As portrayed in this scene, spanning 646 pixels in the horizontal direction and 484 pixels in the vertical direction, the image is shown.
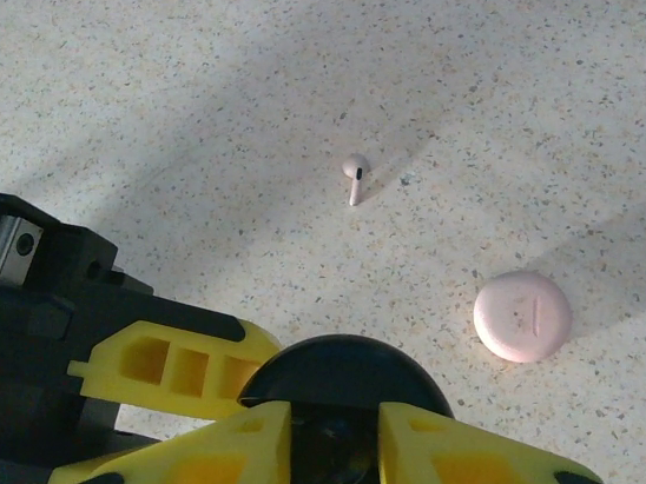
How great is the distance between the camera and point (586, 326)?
24.8 centimetres

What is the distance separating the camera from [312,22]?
1.108ft

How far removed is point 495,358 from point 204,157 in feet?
0.786

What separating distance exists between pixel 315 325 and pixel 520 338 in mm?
121

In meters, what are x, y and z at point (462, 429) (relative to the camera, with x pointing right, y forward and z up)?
(0.023, 0.075, -0.031)

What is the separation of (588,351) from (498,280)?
62 millimetres

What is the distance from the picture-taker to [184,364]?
0.117 meters

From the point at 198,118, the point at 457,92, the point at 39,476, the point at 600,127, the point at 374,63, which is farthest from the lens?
the point at 198,118

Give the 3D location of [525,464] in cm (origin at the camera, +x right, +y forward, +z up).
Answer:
(2.8, 6.3, -3.1)

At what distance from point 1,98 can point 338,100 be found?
31.6 cm

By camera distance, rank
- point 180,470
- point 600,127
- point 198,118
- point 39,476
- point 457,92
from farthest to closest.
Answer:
point 198,118 → point 457,92 → point 600,127 → point 39,476 → point 180,470

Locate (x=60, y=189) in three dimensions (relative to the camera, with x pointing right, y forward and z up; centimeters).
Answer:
(-21.3, 37.5, 4.3)

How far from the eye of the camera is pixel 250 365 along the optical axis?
0.118 meters

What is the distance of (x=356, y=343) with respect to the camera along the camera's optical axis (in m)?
0.105

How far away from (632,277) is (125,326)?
255mm

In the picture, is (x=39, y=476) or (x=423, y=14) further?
(x=423, y=14)

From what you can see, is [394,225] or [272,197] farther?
[272,197]

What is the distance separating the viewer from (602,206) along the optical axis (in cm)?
25.8

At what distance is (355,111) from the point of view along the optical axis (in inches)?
12.36

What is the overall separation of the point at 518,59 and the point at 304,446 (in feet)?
0.924

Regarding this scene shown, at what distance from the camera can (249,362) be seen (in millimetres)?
118

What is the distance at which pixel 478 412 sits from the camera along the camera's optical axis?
0.255 m

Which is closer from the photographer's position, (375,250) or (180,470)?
(180,470)
